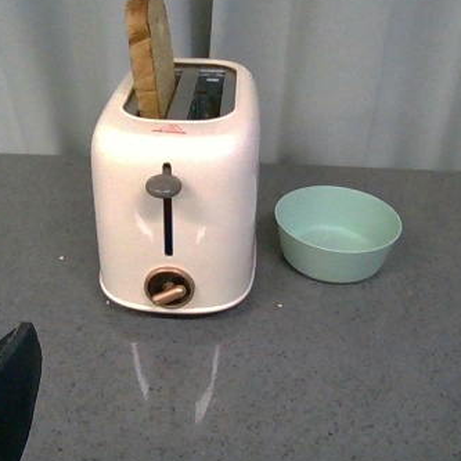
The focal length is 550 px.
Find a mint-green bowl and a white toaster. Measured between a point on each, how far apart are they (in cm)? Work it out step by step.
Mint-green bowl: at (339, 233), depth ≈ 57.8 cm
White toaster: at (173, 177), depth ≈ 37.5 cm
Offset in the image plane ≈ 16.6 cm
Depth offset = 57.8 − 37.5 = 20.3 cm
Total distance = √(offset in the image plane² + depth offset²) = √(16.6² + 20.3²) = 26.2 cm
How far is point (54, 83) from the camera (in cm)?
70.7
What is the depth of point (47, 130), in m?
0.74
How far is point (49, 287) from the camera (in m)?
0.50
